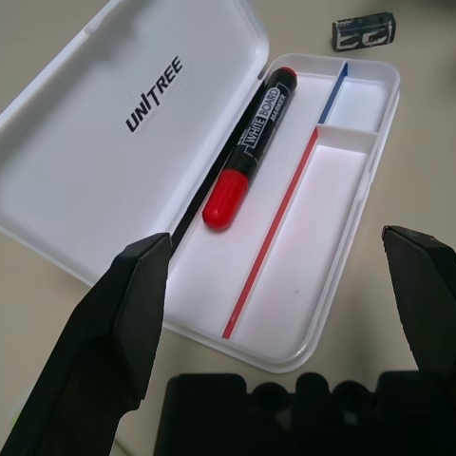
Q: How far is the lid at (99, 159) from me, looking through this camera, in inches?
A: 6.7
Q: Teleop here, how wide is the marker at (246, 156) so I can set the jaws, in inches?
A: 0.6
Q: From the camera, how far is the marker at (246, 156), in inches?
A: 8.3
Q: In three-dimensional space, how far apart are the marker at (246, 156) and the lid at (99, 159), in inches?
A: 3.1
